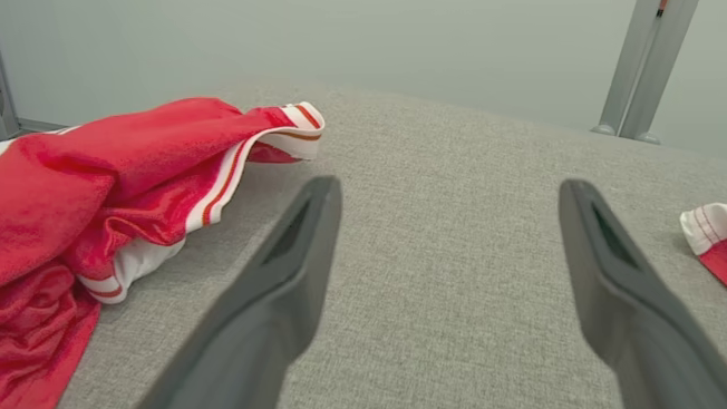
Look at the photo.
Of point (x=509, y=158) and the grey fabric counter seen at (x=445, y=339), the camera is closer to the grey fabric counter seen at (x=445, y=339).
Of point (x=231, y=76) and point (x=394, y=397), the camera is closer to point (x=394, y=397).
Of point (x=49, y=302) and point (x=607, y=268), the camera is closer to point (x=607, y=268).
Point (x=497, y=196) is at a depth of 35 centimeters.
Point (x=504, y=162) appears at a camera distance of 39 centimeters.
